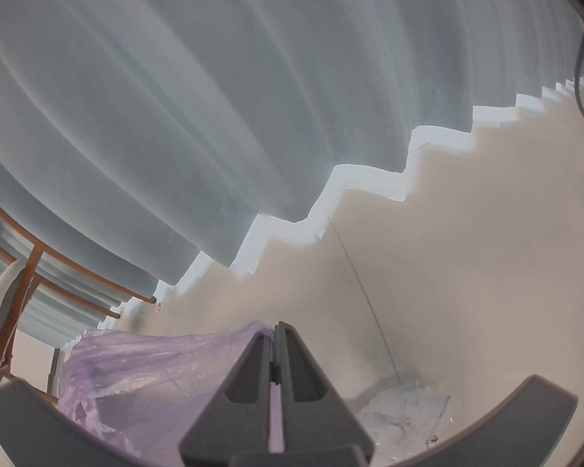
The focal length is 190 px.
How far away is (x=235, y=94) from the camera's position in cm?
17.9

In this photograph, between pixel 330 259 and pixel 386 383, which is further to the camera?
pixel 330 259

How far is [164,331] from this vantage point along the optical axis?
390 mm

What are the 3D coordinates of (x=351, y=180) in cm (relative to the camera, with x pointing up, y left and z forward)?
(11.4, -12.9, 38.8)

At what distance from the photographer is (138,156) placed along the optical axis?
20.6 cm

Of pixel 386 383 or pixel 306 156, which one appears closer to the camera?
pixel 386 383

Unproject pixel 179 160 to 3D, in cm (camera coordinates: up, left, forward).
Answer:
(12.0, 18.0, 26.0)

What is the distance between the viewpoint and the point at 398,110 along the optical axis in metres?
0.221

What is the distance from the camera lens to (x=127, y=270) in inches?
16.33

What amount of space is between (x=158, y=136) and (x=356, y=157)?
0.345 meters

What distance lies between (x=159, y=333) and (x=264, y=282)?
1.189 feet

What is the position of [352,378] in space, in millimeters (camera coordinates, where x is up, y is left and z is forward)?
(-182, -79, 194)

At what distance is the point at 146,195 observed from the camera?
225 mm

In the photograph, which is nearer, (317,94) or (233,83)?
(233,83)

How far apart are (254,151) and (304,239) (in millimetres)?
191

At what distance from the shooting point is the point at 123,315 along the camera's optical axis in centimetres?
56.0

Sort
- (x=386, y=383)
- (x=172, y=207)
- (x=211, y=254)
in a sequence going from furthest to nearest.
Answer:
(x=211, y=254), (x=172, y=207), (x=386, y=383)

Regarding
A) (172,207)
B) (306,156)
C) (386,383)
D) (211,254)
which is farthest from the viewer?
(211,254)

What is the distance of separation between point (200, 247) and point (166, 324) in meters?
0.280

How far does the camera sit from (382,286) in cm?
24.6

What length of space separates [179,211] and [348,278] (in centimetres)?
28.7

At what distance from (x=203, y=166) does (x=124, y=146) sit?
13.5cm

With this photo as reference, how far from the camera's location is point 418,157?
333mm
